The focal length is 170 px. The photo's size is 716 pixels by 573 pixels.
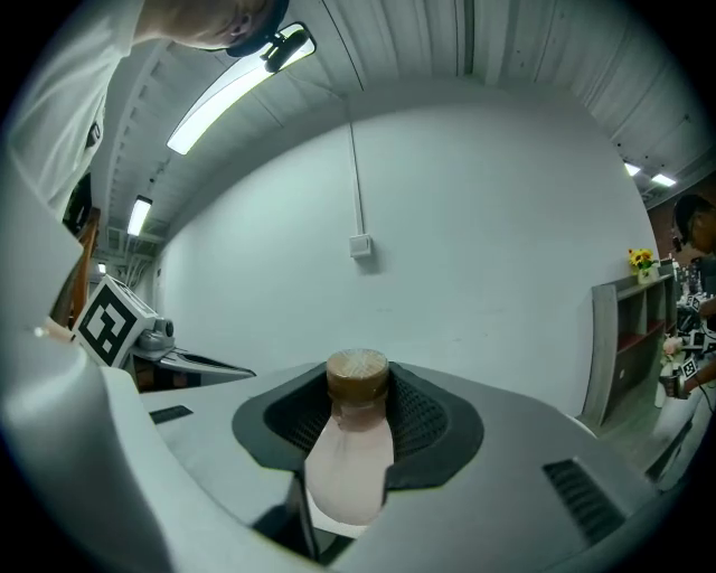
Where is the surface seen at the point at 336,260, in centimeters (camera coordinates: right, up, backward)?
(-10.0, 10.8, -76.3)

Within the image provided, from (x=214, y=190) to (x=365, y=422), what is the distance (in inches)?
90.70

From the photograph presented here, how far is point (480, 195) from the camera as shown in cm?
57.2

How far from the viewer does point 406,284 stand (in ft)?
2.132

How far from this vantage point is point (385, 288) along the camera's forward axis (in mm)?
677

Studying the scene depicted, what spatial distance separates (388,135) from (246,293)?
125.5 cm

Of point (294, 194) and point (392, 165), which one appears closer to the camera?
point (392, 165)

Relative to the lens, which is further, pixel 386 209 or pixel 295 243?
pixel 295 243

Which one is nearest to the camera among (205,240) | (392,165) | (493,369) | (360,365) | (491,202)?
(360,365)

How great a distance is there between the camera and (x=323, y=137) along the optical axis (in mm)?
882

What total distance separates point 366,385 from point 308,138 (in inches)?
55.35

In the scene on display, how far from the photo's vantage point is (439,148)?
64.0 cm

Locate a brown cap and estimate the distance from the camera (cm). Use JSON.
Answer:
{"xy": [358, 373], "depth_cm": 8.1}

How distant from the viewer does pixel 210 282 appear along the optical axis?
1168 millimetres

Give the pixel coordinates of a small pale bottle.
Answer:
(348, 448)

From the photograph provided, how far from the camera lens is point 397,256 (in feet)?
2.202

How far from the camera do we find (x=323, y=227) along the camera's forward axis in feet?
2.634

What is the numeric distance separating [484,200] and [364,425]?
833mm

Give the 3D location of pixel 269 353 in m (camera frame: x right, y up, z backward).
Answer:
(-0.512, -0.399, -0.866)
